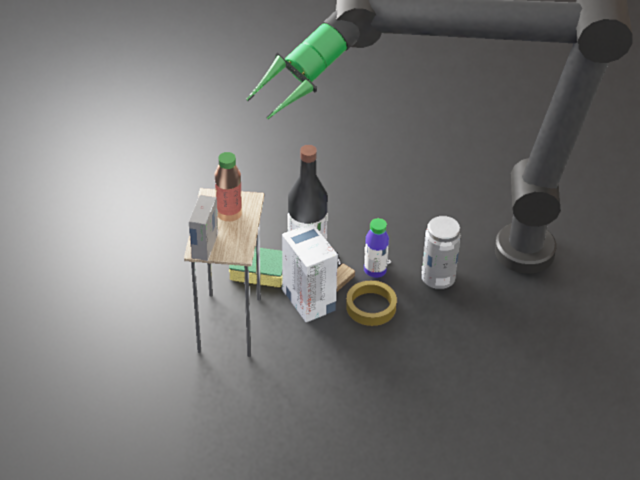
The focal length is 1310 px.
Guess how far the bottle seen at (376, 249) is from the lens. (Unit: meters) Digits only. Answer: 2.54
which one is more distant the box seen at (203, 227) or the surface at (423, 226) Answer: surface at (423, 226)
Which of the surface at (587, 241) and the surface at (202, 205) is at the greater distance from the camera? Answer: surface at (587, 241)
